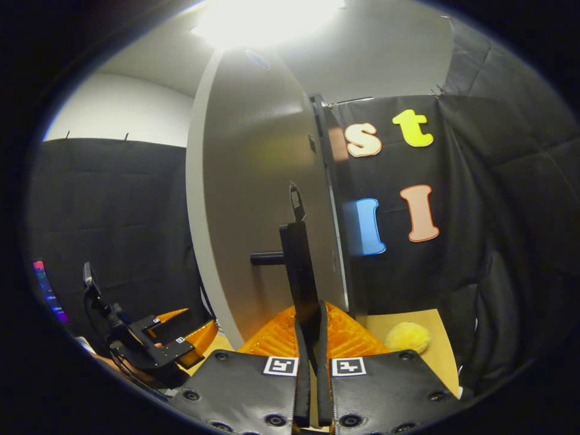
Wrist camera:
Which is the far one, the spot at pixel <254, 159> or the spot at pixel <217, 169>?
That would be the spot at pixel <254, 159>.
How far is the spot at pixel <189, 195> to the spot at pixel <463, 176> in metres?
1.078 m or so.
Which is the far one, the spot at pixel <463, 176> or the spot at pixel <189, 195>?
Probably the spot at pixel <463, 176>.
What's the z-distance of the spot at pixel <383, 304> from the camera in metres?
Roughly 0.798 m.
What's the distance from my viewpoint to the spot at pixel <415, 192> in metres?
Roughly 0.771 m.
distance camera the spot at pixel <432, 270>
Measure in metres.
The spot at pixel <432, 270> sits about 0.717 m away.
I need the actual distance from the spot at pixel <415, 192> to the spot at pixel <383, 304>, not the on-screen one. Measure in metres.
About 0.665 m.
